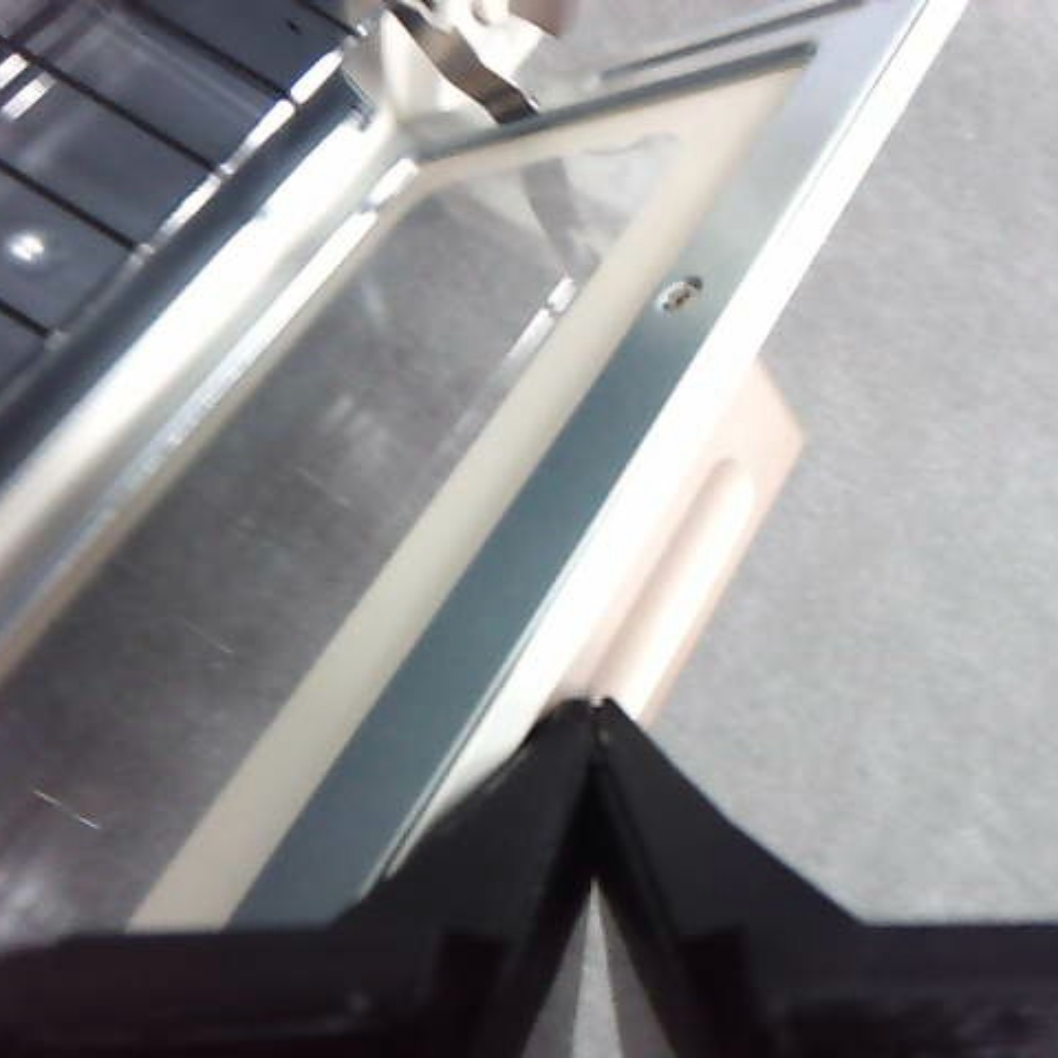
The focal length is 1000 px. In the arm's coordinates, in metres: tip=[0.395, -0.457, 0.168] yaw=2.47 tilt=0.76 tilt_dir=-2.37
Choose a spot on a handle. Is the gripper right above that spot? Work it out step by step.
Handle: at (693, 560)
Going straight down, the gripper lands at: (529, 866)
Error right in the picture ≈ 0.019 m
Error up in the picture ≈ 0.038 m
Picture right, in the arm's axes = (cos(yaw), sin(yaw)) = (cos(2.47), sin(2.47)) = (-0.783, 0.622)
Picture up, in the arm's axes = (-sin(yaw), cos(yaw)) = (-0.622, -0.783)
Move = error right × picture right + error up × picture up = 0.019 × (-0.783, 0.622) + 0.038 × (-0.622, -0.783) = (-0.039, -0.018) m
New position = tip + move = (0.395, -0.457) + (-0.039, -0.018) = (0.356, -0.475) m
Length of the move = √((-0.039)² + (-0.018)²) = 0.043 m
Lined up (within 0.02 m)? 0.043 ≥ 0.02, so no
